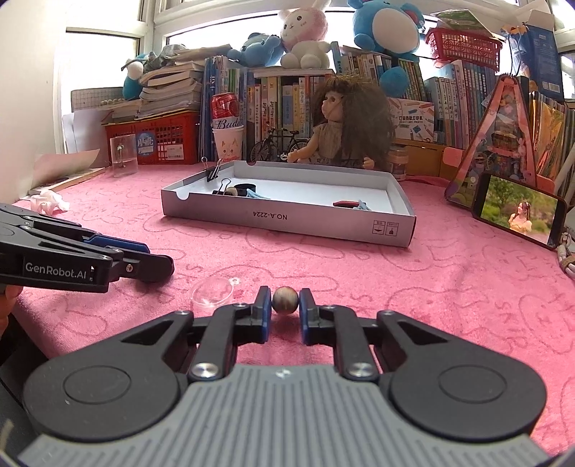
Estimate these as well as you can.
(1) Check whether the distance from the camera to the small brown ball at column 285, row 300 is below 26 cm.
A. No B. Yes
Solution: B
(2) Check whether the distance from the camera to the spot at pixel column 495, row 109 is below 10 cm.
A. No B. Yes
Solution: A
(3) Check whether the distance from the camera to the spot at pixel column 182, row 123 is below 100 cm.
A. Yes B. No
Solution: A
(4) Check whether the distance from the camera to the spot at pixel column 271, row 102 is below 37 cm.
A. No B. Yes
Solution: A
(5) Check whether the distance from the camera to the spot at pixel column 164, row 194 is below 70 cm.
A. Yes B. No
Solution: A
